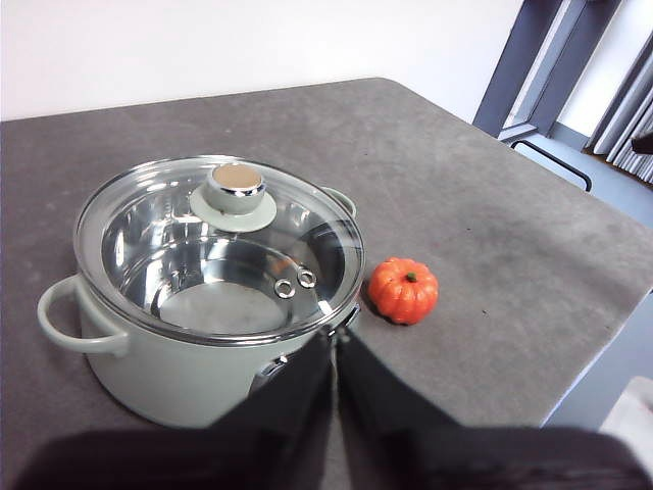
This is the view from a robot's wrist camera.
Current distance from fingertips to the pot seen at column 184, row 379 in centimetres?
Approximately 24.3 cm

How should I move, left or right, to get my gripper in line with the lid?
Left

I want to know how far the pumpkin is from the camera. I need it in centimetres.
Approximately 52.9 cm

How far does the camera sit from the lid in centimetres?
Approximately 49.7 cm

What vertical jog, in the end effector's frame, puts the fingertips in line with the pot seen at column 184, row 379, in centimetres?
Down by 13.8 cm

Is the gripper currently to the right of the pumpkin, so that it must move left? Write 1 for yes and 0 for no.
0

